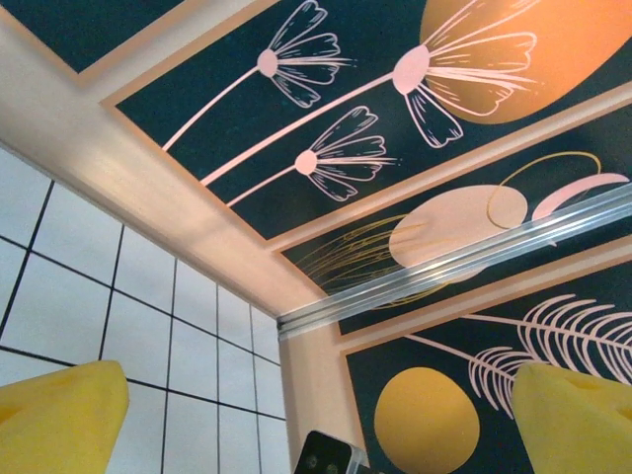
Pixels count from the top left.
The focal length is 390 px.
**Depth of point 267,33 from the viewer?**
Estimated at 14.9 in.

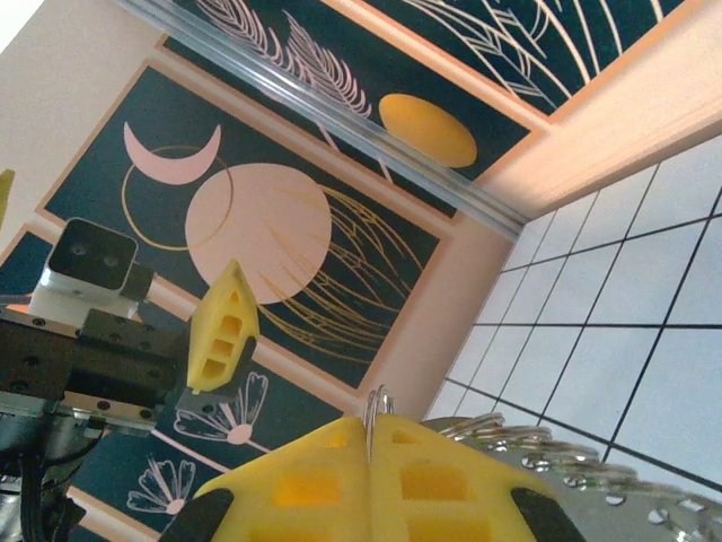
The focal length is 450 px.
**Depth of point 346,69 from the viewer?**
Estimated at 26.7 in.

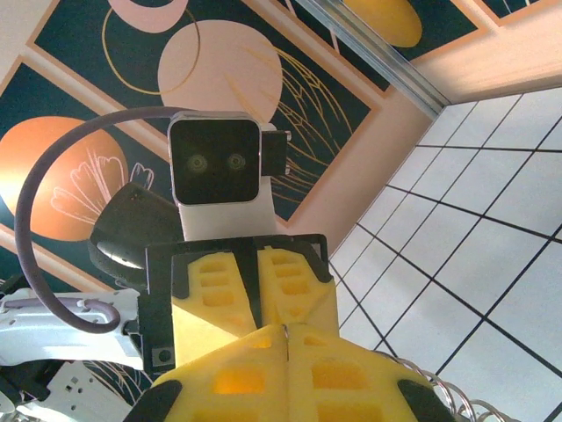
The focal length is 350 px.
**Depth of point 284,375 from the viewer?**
Estimated at 2.6 in.

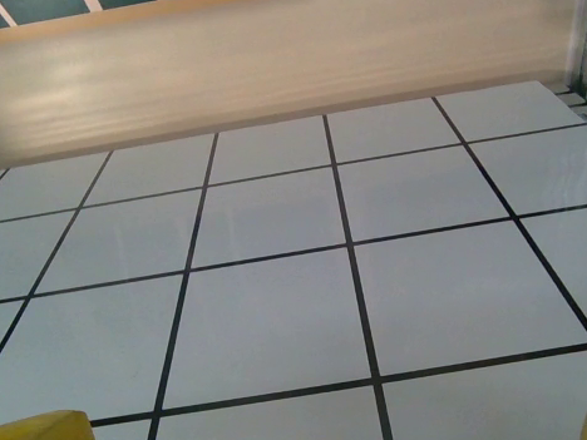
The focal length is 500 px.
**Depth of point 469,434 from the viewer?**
Estimated at 7.3 in.

